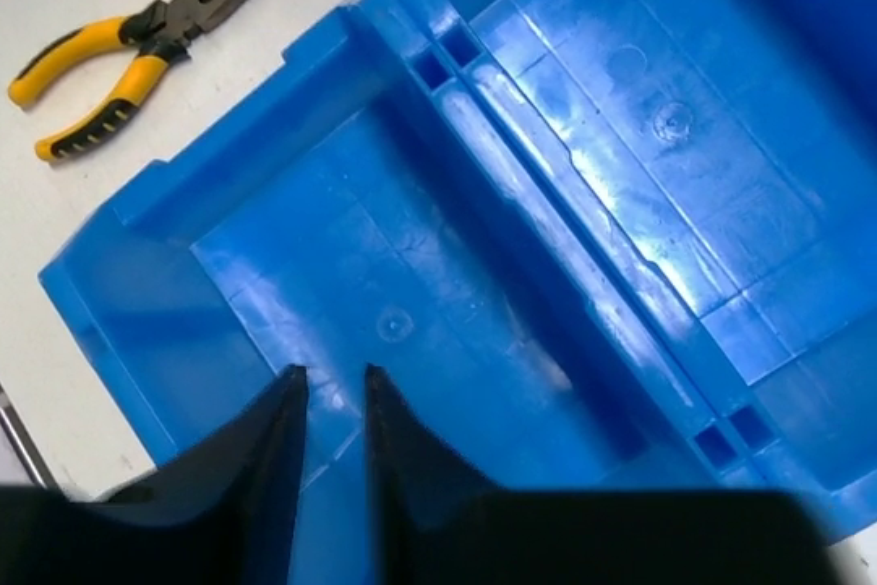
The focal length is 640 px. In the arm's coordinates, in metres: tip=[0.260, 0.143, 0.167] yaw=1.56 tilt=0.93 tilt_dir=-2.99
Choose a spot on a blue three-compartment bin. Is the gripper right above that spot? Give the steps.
Blue three-compartment bin: pixel (558, 179)
Spot straight below the gripper: (417, 354)
Error right in the picture ≈ 0.054 m
Error up in the picture ≈ 0.056 m
Picture right, in the arm's axes = (cos(yaw), sin(yaw)) = (cos(1.56), sin(1.56)) = (0.011, 1.000)
Picture up, in the arm's axes = (-sin(yaw), cos(yaw)) = (-1.000, 0.011)
Move = error right * picture right + error up * picture up = 0.054 * (0.011, 1.000) + 0.056 * (-1.000, 0.011) = (-0.055, 0.055) m
Target = tip + move = (0.260, 0.143) + (-0.055, 0.055) = (0.205, 0.198) m
Length of the move = sqrt((-0.055)^2 + 0.055^2) = 0.078 m
Lined up (within 0.02 m)? 0.078 >= 0.02, so no
